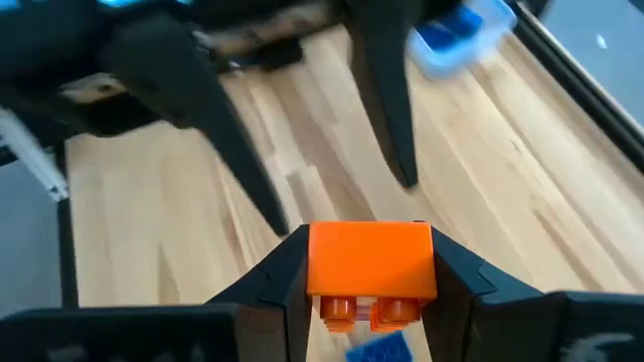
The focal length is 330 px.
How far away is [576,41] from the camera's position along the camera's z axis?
1.509m

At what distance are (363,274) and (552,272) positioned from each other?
39.2 centimetres

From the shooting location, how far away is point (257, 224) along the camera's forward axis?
440 millimetres

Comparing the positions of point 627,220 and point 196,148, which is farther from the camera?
point 196,148

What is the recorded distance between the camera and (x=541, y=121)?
0.446 metres

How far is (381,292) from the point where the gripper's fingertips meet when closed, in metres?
0.030

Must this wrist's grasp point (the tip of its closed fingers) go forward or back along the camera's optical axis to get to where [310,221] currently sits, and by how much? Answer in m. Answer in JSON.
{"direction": "forward", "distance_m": 0.323}

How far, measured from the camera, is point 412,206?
1.390ft

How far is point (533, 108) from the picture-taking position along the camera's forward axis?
455 millimetres

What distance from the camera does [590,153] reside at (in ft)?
1.380

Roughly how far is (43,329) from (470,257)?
7.8 cm

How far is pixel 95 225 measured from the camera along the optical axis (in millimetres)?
470

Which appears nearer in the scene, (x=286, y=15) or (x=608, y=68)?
(x=286, y=15)

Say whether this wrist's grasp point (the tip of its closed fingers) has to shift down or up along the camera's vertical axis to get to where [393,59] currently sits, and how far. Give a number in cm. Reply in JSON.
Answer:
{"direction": "up", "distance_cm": 6.3}

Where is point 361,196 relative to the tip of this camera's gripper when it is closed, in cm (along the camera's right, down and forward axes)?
(3.4, 0.1, 32.8)

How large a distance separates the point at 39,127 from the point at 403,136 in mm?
608

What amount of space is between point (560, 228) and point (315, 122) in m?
0.349

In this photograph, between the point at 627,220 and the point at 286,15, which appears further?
the point at 627,220

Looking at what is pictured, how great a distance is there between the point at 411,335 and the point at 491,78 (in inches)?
14.84

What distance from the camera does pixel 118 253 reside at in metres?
0.448

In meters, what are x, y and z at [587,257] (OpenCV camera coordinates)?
(0.300, 0.088, 0.374)

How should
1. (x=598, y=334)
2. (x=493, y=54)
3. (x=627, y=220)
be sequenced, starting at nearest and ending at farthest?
1. (x=598, y=334)
2. (x=627, y=220)
3. (x=493, y=54)

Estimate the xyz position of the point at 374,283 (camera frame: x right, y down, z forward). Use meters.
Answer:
(0.012, 0.025, 0.082)

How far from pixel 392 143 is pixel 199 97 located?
7.2 centimetres

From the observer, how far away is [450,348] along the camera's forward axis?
0.070 metres

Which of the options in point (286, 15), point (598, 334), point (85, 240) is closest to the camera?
point (598, 334)

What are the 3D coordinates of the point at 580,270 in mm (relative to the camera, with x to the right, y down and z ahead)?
(288, 102, 370)
